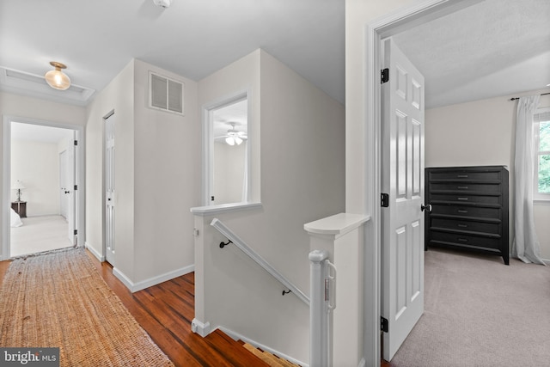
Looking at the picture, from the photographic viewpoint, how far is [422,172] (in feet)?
6.55

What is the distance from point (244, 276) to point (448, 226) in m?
3.40

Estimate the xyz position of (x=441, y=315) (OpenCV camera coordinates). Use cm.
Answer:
(143, 113, 201)

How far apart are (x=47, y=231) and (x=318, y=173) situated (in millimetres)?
6064

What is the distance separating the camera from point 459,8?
4.08ft

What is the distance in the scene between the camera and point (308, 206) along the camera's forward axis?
128 inches

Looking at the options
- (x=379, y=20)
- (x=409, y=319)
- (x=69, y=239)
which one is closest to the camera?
(x=379, y=20)

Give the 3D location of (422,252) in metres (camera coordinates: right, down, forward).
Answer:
(1.28, 0.60, 2.03)

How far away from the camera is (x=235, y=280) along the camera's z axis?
6.86 feet

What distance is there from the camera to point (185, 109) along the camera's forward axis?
308cm

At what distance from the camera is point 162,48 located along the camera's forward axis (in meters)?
2.44

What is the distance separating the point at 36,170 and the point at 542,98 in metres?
12.1

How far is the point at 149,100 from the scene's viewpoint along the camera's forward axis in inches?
107

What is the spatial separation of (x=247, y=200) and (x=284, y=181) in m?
0.52

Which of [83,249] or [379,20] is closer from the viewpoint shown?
[379,20]

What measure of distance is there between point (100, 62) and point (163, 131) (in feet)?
3.41

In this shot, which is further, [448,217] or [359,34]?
[448,217]

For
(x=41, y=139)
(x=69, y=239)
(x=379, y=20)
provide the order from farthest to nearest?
(x=41, y=139), (x=69, y=239), (x=379, y=20)

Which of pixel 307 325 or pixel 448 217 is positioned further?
pixel 448 217

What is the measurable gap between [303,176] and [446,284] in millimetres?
2048

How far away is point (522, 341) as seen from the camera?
5.51 ft

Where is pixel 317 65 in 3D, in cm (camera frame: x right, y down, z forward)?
(52, -143, 284)

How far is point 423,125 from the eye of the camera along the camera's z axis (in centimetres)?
204
